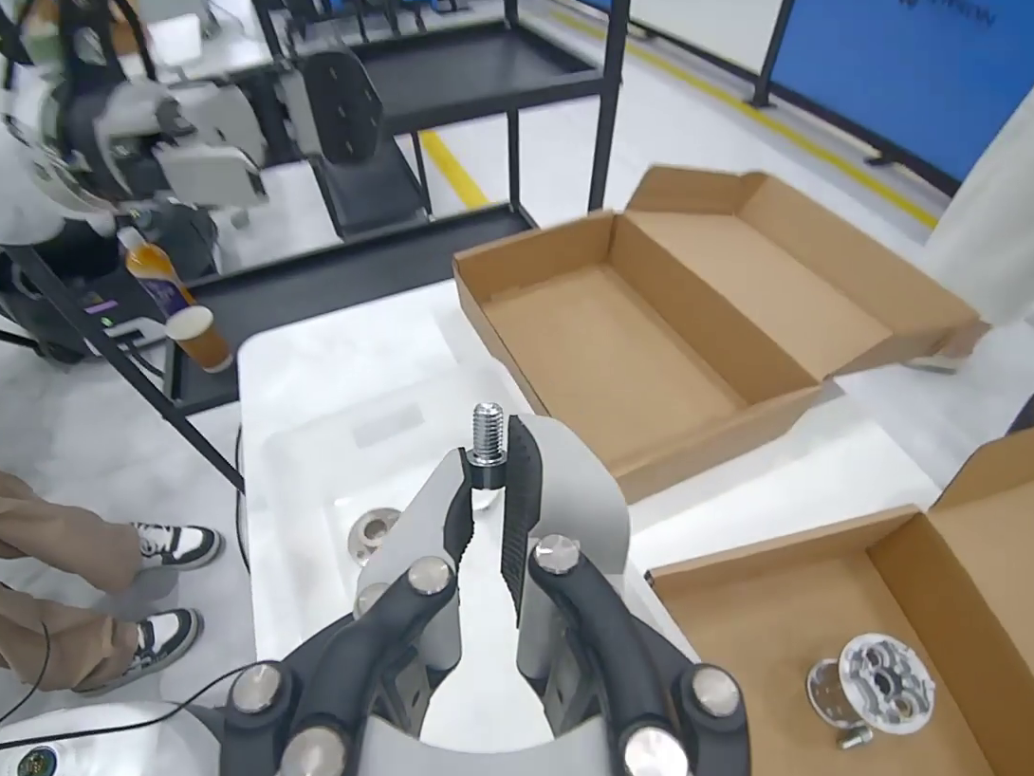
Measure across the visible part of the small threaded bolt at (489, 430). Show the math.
Real size: about 1.6 cm
Edge pixels: (489, 402), (489, 464)
Size in pixels = 464 - 402 = 62 px
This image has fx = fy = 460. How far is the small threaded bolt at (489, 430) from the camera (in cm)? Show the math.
Distance from the camera = focal length * real size / size in pixels = 460 * 1.6 / 62 = 11.9 cm
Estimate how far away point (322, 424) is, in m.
0.365
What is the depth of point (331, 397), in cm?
47.8
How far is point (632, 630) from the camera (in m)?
0.075
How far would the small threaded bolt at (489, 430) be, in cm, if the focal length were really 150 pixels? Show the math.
Distance from the camera = focal length * real size / size in pixels = 150 * 1.6 / 62 = 3.9 cm
